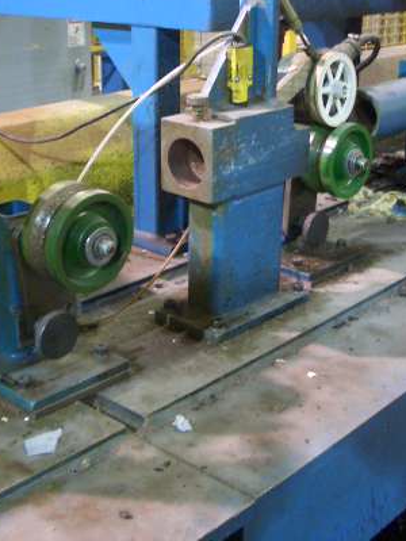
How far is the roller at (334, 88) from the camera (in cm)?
218.0
